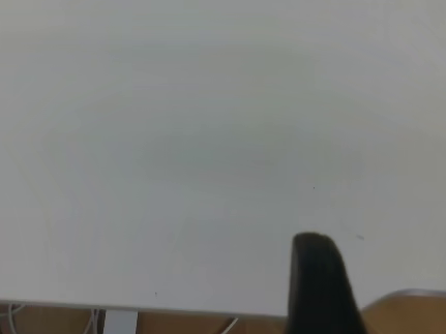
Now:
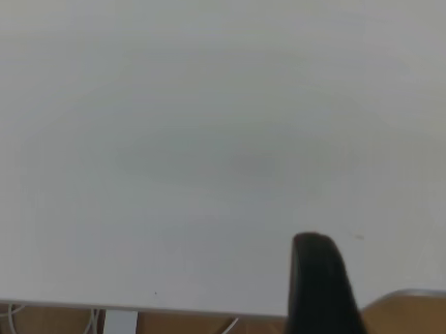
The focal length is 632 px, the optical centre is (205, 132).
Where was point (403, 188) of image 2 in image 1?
[403, 188]
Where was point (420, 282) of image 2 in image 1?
[421, 282]
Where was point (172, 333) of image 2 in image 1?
[172, 333]
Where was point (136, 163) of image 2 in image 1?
[136, 163]
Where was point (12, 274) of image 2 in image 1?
[12, 274]
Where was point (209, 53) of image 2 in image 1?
[209, 52]
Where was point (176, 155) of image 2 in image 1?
[176, 155]
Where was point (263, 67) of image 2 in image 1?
[263, 67]
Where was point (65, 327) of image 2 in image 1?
[65, 327]
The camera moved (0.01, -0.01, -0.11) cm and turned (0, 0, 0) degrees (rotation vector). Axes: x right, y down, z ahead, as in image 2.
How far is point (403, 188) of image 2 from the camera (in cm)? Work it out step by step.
Same point in image 1: (403, 188)
Lens distortion: small
With the camera's turn undone = (403, 188) rotated by (0, 0, 0) degrees = (403, 188)
Disparity in x = 403 - 403 = 0 px, too small to triangulate
Depth by eye ≈ 45.1 cm
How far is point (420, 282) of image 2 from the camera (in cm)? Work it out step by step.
Same point in image 1: (421, 282)
Lens distortion: small
With the camera's turn undone = (421, 282) rotated by (0, 0, 0) degrees = (421, 282)
Disparity in x = 421 - 420 = 1 px, too small to triangulate
Depth by eye ≈ 42.3 cm
